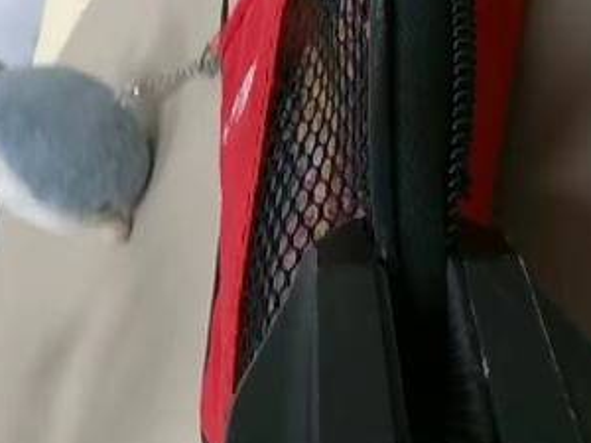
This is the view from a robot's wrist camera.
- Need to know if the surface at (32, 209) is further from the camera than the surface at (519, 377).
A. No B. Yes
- B.
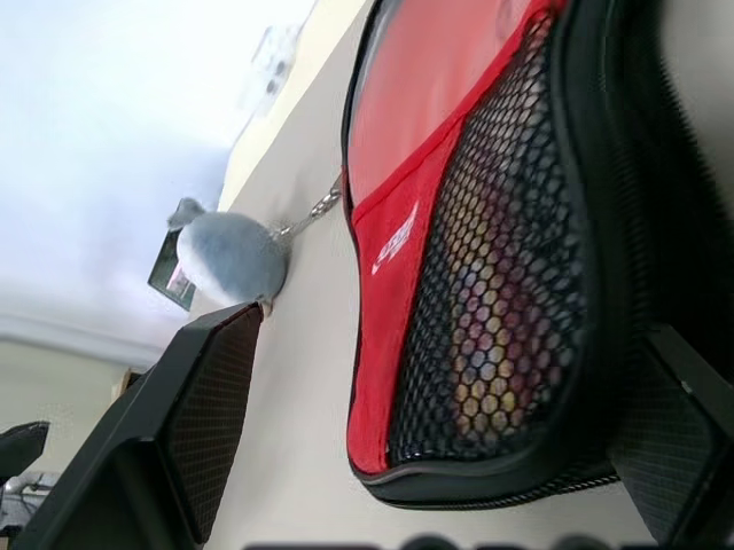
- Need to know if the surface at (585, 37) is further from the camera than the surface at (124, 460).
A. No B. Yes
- B.
